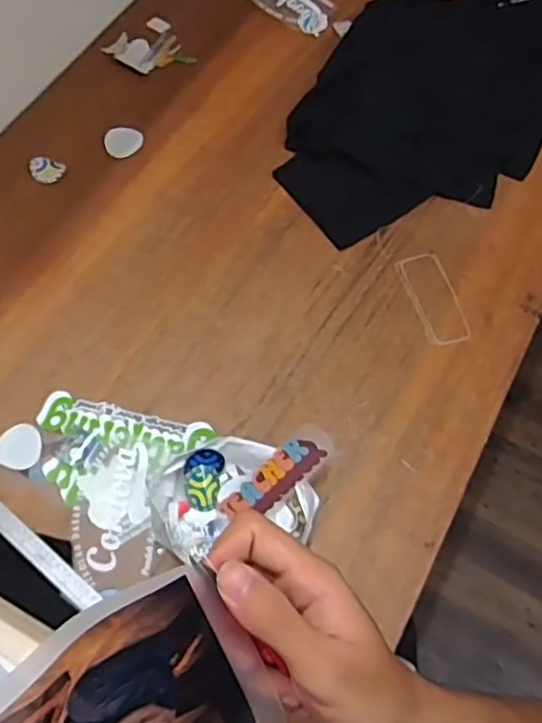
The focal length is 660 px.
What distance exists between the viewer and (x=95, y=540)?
809mm

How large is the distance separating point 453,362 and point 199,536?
0.424 metres

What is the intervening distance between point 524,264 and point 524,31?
1.691ft

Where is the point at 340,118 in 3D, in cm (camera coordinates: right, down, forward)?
(11.4, -40.1, 110.3)

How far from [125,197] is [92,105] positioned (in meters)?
0.203

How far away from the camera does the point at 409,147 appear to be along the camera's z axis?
1085 mm

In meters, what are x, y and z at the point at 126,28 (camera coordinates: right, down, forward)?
(-0.264, -0.604, 1.213)

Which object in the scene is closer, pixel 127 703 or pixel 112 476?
pixel 127 703

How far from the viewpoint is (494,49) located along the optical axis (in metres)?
1.202

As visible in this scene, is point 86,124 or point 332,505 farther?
point 86,124

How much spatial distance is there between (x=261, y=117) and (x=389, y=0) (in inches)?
14.64

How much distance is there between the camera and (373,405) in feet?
2.928

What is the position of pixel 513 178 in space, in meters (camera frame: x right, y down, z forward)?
(0.390, -0.295, 1.081)

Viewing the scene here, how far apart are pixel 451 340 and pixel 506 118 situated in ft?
1.436

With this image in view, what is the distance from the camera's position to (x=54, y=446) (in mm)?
856

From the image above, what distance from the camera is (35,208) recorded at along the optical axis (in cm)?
103.0

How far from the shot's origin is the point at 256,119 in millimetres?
1109

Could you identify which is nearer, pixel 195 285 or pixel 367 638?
pixel 367 638

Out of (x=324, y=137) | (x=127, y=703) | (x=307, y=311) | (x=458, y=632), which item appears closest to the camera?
(x=127, y=703)

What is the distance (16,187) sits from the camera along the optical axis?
41.23 inches

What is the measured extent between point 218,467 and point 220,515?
2.34 inches

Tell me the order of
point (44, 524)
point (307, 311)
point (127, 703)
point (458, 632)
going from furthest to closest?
point (458, 632)
point (307, 311)
point (44, 524)
point (127, 703)

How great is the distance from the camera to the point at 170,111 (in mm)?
1124
